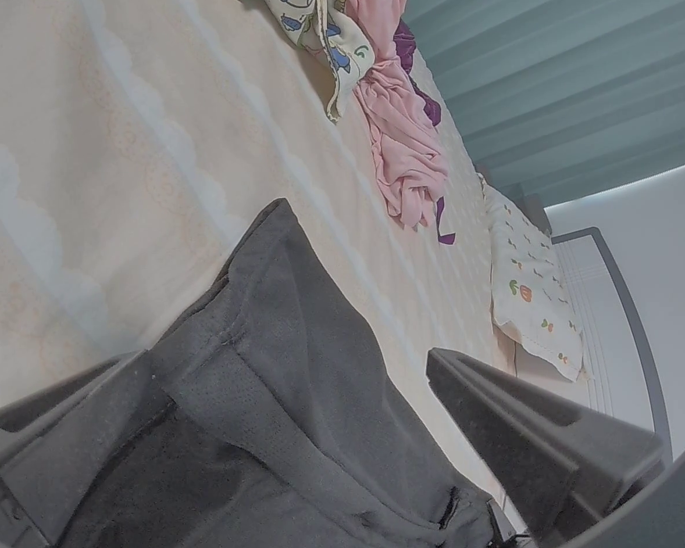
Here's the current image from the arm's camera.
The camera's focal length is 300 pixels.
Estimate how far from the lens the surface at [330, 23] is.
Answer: Around 234 mm.
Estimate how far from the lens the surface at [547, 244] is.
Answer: Around 1128 mm.
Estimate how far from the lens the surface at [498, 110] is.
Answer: Around 1245 mm.
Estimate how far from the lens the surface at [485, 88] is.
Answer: Around 1190 mm.
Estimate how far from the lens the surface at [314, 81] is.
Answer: Around 237 mm.
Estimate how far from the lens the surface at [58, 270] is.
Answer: Around 78 mm.
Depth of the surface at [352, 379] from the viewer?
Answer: Close to 195 mm.
